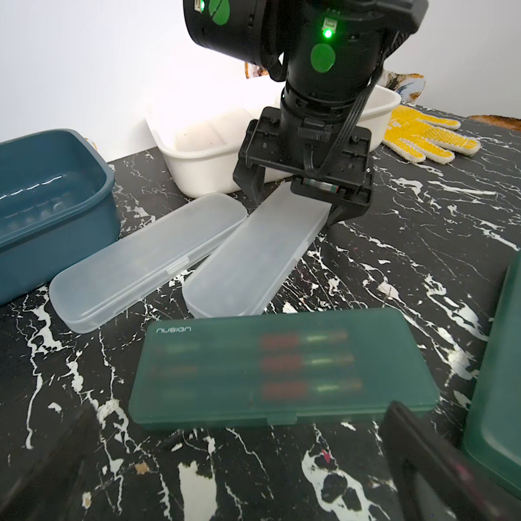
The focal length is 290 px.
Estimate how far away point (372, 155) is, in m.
0.449
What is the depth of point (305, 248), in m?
0.306
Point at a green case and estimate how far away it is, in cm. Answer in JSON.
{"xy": [298, 367], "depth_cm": 20.1}
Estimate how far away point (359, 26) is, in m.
0.148
